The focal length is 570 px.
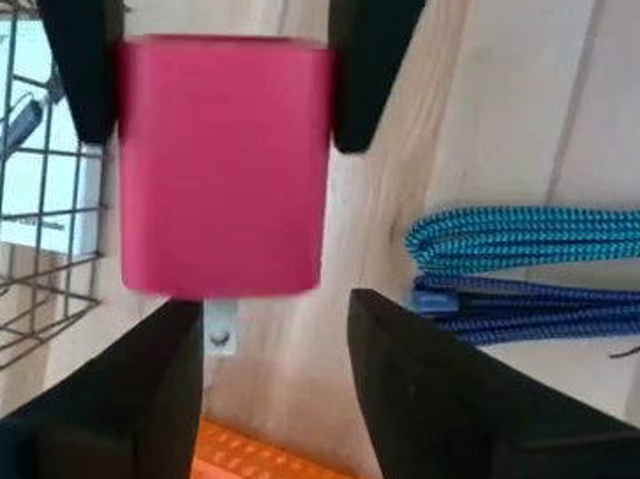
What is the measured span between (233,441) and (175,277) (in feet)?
0.631

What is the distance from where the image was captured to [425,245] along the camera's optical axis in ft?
0.792

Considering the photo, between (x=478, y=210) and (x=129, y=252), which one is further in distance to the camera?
(x=478, y=210)

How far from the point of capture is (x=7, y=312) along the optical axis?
305mm

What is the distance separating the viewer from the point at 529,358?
0.246 meters

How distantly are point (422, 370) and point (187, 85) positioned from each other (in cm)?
5.0

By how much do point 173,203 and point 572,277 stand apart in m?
0.194

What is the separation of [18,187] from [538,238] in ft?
0.796

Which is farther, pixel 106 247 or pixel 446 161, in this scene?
pixel 106 247

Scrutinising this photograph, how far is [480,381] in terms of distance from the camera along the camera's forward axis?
0.074m

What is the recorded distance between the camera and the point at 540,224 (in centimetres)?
22.9

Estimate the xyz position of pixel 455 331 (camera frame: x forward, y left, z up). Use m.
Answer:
(0.239, -0.052, -0.037)

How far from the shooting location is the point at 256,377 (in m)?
0.274

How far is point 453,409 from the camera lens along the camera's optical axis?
0.235ft

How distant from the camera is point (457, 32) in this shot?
242 millimetres

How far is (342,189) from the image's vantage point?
0.847 feet

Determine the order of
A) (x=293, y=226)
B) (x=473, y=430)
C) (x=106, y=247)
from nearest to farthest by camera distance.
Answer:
(x=473, y=430) → (x=293, y=226) → (x=106, y=247)

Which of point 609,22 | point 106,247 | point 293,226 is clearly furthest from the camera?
point 106,247

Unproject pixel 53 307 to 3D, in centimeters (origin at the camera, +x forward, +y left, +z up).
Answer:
(29.8, 14.6, -3.8)

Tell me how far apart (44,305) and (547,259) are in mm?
248

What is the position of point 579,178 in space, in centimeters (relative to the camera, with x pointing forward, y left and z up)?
(23.6, -9.8, 2.4)

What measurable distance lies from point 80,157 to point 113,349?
21.9 cm

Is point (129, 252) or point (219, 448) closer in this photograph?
point (129, 252)
